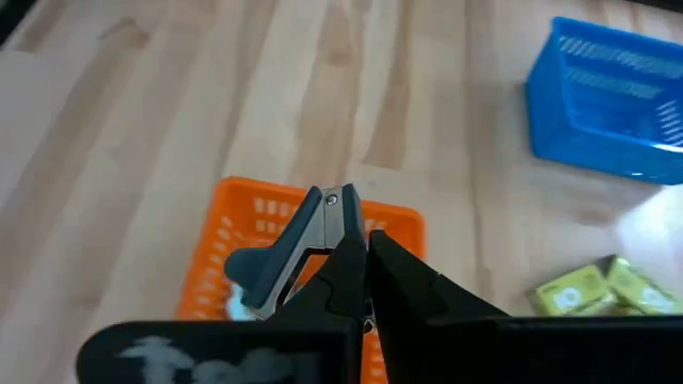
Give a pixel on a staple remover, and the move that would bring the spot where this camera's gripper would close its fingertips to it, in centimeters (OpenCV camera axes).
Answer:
[288, 256], offset (-2.9, 0.5, 1.6)

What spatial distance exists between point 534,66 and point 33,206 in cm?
39.7

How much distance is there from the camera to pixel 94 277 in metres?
0.205

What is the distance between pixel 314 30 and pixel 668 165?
305mm

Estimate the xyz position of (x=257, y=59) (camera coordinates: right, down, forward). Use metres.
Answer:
(-0.070, -0.112, 0.292)

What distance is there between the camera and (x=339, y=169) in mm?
259

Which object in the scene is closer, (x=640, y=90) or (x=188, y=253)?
(x=188, y=253)

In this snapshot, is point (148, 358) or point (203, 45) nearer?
point (148, 358)

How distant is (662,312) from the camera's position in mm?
233

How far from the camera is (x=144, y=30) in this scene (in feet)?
0.941

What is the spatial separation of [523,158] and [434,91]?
0.308 ft

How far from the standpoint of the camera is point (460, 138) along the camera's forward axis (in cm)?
28.8

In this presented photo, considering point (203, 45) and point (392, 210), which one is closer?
point (392, 210)

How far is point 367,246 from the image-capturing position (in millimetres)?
96

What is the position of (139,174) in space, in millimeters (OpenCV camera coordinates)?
(-138, -12, 236)

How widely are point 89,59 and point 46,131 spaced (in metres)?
0.069

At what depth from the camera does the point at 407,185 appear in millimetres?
262

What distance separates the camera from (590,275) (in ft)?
0.775
